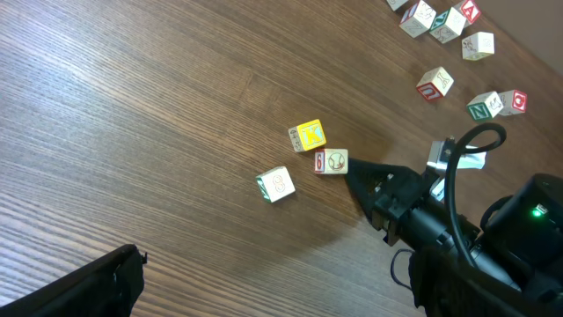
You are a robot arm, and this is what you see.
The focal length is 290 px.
[request] If I tell a helper to swap the baseball cube near [435, 84] with the pale cube near [276, 186], in which direction would they carry the baseball cube near [435, 84] across the image, left or right? Return JSON.
[reply] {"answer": "left"}
[request] Scanning the image from right to left, is the yellow cube near [308, 137] passed before the baseball cube near [435, 84]? Return JSON.
[reply] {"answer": "no"}
